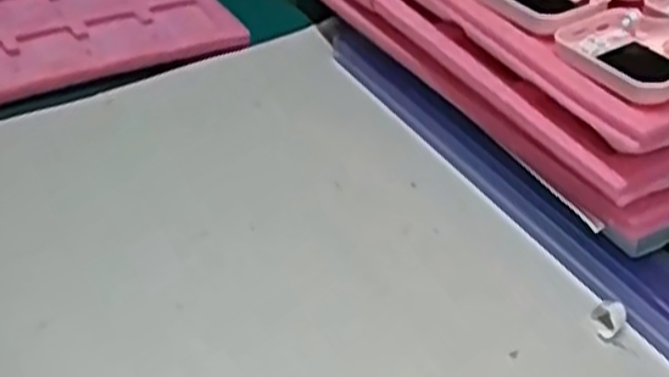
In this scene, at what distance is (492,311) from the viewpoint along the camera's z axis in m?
0.484

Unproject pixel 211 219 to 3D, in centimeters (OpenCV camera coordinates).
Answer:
(-7.5, 1.9, 55.7)

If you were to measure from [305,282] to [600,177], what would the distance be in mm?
182

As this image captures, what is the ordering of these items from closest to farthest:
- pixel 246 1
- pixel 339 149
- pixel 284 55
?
pixel 339 149
pixel 284 55
pixel 246 1

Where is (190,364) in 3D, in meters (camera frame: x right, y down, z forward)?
(-0.075, 0.092, 0.472)

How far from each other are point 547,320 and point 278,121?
23.5cm

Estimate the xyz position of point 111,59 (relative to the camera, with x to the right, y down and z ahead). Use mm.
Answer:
(-169, -98, 699)

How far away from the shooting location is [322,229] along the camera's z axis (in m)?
0.560

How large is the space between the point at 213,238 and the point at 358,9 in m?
0.216

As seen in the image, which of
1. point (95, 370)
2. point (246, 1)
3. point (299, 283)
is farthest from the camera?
point (246, 1)

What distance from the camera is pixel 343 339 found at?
19.02 inches

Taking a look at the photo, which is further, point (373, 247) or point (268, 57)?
point (268, 57)

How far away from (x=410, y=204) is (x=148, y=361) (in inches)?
7.28

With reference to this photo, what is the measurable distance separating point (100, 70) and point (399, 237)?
0.947 ft

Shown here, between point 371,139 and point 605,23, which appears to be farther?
point 371,139

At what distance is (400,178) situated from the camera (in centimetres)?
57.4

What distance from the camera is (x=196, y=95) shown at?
2.150ft

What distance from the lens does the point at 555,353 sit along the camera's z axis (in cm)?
45.9

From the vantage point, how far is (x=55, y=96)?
67.1cm

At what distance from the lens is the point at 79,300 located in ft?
1.619

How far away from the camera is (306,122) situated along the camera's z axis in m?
0.610

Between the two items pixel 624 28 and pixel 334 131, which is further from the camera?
pixel 334 131

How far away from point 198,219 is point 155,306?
7.1 cm
